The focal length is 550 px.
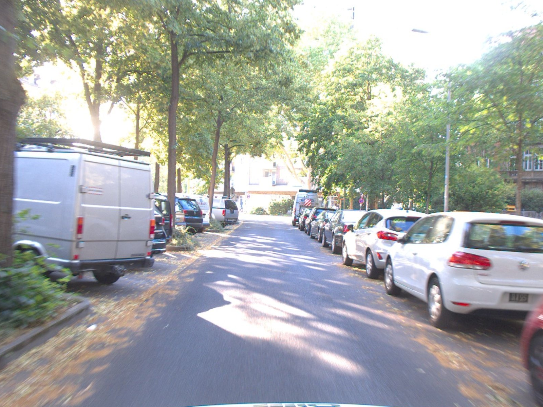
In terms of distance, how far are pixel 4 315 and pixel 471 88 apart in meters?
10.5

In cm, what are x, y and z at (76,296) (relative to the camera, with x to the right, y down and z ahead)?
(-267, 121, 748)

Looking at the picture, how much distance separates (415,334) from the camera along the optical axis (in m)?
6.55

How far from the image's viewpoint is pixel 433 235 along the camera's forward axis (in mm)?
7930

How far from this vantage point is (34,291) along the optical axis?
611 cm

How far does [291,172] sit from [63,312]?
67.1 meters

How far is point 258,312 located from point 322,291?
2.23m

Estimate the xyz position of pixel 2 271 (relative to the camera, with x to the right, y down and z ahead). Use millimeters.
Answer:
(-2656, 640, 5402)

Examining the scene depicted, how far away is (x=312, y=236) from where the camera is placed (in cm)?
2603

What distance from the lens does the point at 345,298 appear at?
8.92 m

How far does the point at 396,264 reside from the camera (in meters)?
9.46

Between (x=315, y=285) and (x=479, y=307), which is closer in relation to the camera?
(x=479, y=307)

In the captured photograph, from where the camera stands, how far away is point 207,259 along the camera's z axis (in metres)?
14.5

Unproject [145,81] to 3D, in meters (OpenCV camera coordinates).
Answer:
(-5.92, -5.48, 25.69)

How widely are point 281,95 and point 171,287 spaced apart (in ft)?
66.0

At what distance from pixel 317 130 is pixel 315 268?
25.5 meters

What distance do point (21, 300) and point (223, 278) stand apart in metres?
5.32

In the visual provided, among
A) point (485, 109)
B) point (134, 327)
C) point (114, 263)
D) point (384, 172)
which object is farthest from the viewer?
point (384, 172)

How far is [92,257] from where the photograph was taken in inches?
328

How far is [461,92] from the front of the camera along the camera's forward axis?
42.2ft

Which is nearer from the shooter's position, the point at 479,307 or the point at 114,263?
the point at 479,307

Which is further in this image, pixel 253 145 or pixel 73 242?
pixel 253 145

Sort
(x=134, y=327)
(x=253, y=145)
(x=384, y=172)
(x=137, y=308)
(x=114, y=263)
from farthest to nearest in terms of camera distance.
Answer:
(x=253, y=145) → (x=384, y=172) → (x=114, y=263) → (x=137, y=308) → (x=134, y=327)
